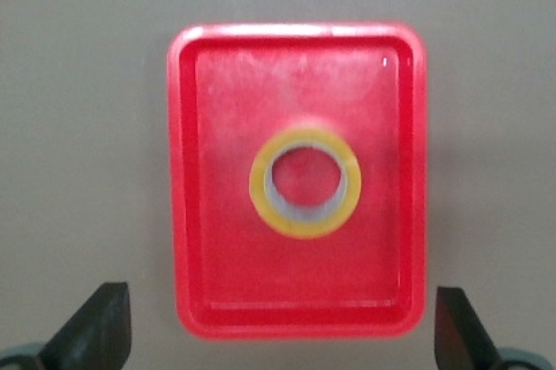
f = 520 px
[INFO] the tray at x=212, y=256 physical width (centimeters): 26.5
